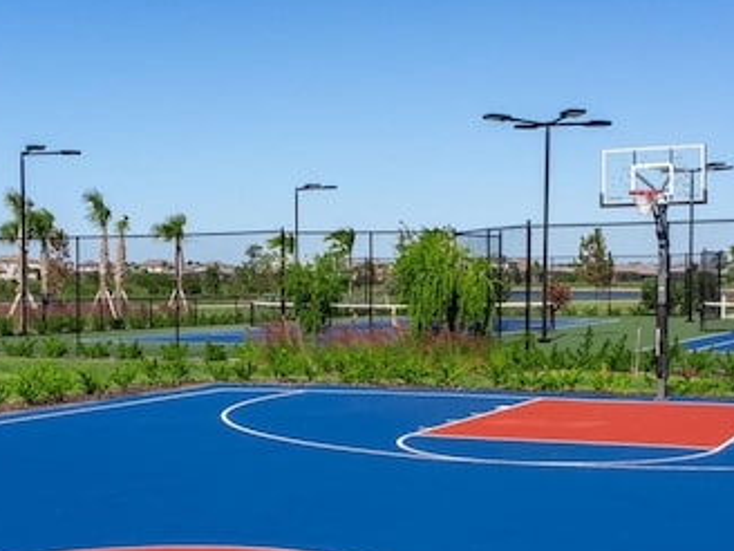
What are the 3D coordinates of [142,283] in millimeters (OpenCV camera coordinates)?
(-10535, 389, 56431)

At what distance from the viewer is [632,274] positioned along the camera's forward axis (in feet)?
187

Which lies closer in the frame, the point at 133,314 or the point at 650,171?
the point at 650,171

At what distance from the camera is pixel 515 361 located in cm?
1847

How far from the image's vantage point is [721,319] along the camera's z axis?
40.0 metres

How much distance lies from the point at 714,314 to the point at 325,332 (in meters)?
23.1

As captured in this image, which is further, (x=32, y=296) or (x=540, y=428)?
(x=32, y=296)

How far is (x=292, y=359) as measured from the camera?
62.5 feet

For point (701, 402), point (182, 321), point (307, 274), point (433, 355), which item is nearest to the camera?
point (701, 402)

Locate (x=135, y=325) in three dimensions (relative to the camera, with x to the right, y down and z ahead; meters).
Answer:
(-7.04, 1.54, 36.53)

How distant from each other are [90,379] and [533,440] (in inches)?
282

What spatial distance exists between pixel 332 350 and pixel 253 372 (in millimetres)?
1303

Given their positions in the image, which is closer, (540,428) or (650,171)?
(540,428)

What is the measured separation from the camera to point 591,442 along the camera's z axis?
1183 centimetres

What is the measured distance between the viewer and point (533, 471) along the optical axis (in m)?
10.1

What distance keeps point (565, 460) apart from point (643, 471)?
33.5 inches

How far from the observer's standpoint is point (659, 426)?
1296 centimetres

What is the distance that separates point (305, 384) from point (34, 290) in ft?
112

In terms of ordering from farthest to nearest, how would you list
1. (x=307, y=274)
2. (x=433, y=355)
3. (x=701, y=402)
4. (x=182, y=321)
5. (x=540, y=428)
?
(x=182, y=321), (x=307, y=274), (x=433, y=355), (x=701, y=402), (x=540, y=428)

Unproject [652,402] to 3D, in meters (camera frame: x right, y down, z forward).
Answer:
(3.74, 1.66, 15.52)

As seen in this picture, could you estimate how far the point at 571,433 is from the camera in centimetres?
1250

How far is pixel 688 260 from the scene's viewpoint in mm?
32303

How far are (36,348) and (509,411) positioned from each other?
1472 cm
